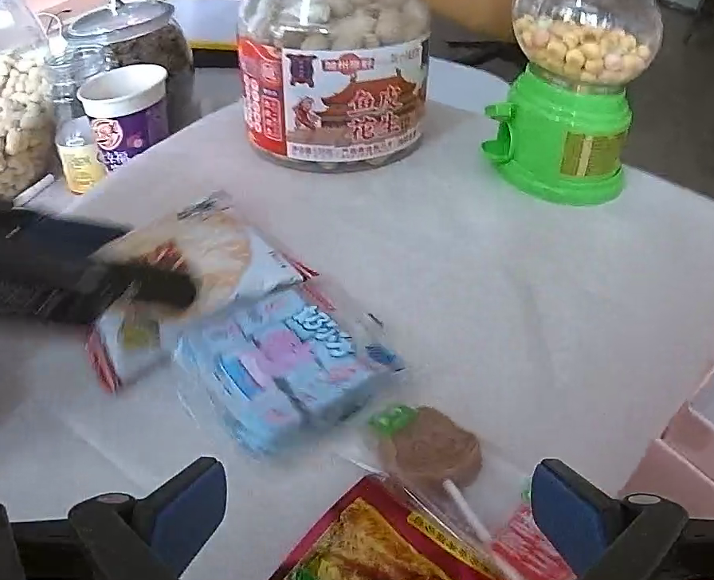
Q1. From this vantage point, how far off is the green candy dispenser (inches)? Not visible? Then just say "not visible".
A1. 11.7 in, roughly.

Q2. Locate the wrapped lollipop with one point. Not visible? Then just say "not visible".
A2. x=437, y=446

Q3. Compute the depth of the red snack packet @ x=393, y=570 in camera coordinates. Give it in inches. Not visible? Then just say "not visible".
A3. About 6.3 in.

